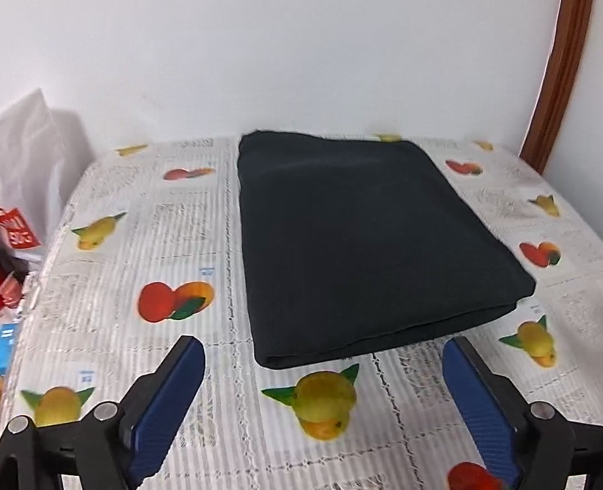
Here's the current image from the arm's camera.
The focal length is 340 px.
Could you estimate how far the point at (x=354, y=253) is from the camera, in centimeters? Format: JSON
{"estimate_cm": 31.6}
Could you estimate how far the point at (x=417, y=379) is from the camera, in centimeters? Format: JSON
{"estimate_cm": 27.9}
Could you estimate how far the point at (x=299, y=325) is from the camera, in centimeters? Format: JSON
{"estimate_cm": 27.4}
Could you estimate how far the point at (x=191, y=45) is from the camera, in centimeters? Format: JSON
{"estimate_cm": 49.4}
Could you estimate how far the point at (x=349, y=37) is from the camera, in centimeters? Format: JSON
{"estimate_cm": 53.1}
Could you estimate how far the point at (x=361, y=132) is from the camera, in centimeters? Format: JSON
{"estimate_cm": 66.3}
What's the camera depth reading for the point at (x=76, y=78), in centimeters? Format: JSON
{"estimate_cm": 47.4}
